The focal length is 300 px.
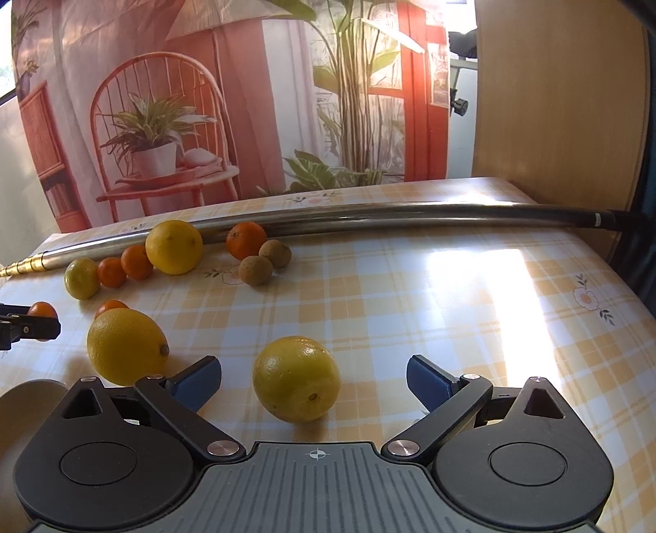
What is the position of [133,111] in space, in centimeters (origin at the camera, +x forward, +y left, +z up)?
(57.3, 44.8, 43.7)

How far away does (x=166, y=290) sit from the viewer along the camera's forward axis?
27.4cm

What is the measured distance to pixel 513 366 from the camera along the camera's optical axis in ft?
0.55

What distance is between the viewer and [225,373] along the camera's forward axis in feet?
0.64

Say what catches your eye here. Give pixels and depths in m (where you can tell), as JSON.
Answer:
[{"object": "wooden board", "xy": [562, 103]}, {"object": "small yellow-green citrus", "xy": [296, 378], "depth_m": 0.141}, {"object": "big lemon", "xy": [125, 345], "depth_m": 0.163}]

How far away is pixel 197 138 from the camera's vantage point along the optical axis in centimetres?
63.6

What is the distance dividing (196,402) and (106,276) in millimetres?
249

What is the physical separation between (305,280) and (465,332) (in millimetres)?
138

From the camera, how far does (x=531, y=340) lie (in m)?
0.18

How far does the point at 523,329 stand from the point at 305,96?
60.8cm

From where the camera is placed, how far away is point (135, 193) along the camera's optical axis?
0.73 m

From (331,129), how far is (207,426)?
670 mm

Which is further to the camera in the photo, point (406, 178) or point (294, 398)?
point (406, 178)

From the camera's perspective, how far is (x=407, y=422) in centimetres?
15.5

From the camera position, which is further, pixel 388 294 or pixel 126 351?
pixel 388 294

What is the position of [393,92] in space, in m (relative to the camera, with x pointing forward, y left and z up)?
(0.539, -0.168, 0.412)

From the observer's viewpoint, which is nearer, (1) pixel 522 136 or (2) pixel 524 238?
(2) pixel 524 238

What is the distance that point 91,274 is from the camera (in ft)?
0.89
